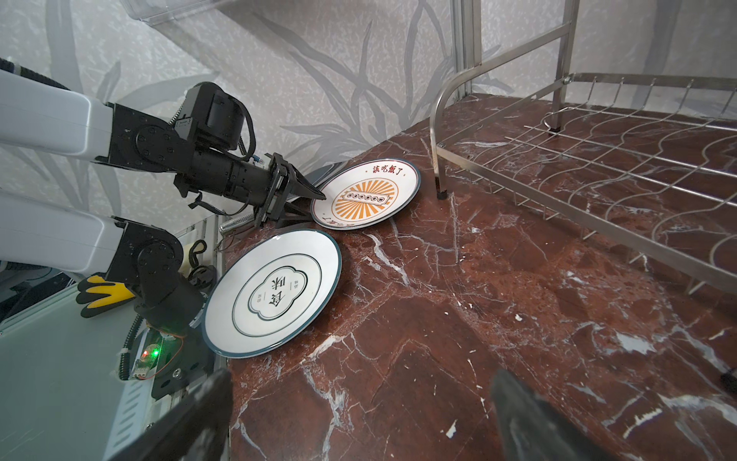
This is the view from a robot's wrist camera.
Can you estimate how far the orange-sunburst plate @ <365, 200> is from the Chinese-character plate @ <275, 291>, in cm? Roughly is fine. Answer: 21
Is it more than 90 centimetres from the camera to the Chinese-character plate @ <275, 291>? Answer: No
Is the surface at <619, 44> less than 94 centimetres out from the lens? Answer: Yes
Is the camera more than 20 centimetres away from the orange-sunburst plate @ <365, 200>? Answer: Yes
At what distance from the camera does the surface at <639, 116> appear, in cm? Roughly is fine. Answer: 41
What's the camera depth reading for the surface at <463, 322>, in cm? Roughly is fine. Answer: 26
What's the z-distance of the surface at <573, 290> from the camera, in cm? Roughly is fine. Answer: 25
